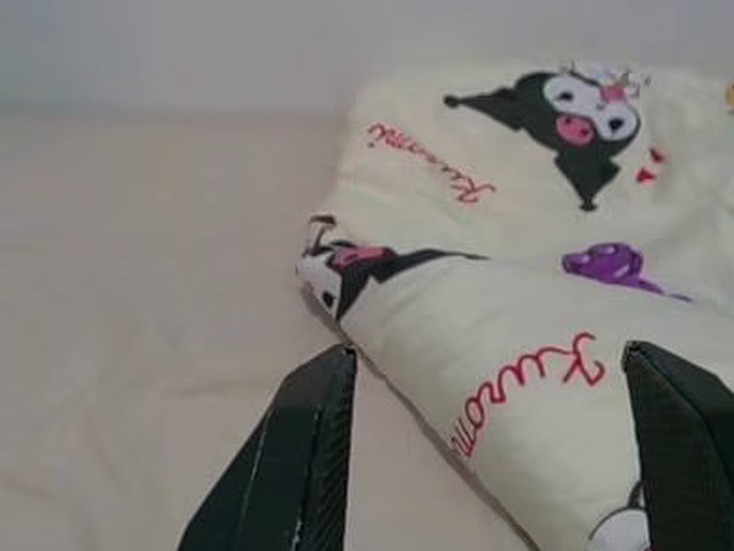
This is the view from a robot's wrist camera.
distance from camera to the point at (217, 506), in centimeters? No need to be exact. 8 cm
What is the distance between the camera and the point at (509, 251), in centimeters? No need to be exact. 69 cm
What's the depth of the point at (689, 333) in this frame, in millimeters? 499 mm
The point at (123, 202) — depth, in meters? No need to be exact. 0.87 m
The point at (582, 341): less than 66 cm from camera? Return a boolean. true
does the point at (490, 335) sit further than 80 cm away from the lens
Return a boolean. false
